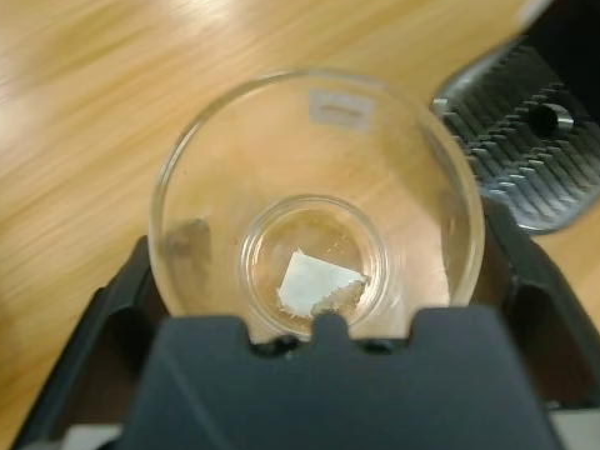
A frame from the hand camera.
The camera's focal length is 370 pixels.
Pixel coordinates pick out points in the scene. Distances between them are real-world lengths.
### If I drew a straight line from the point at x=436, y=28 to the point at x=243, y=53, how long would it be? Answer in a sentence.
distance from the point at x=436, y=28 to the point at x=243, y=53 is roughly 10.6cm

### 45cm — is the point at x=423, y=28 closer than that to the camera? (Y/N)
Y

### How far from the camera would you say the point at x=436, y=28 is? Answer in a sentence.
The image puts the point at x=436, y=28 at a depth of 20.4cm.

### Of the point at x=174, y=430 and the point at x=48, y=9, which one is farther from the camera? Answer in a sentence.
Between the point at x=48, y=9 and the point at x=174, y=430, the one lying at greater depth is the point at x=48, y=9.

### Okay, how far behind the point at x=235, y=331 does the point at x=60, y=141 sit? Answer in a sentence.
Along the optical axis, the point at x=60, y=141 is offset behind the point at x=235, y=331 by 11.3cm.

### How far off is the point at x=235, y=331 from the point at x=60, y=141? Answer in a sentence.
The segment joining the point at x=60, y=141 and the point at x=235, y=331 has a length of 15.7cm.

